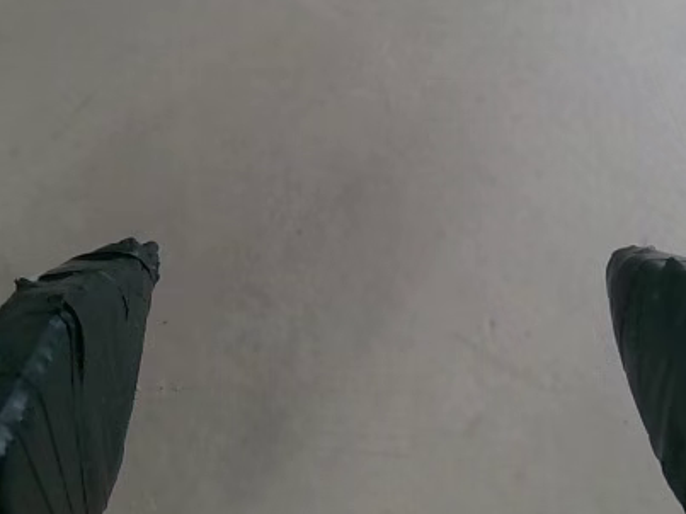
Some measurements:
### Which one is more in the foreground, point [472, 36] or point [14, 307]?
point [14, 307]

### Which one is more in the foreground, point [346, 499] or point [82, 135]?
point [346, 499]

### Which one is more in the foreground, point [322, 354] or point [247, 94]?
point [322, 354]

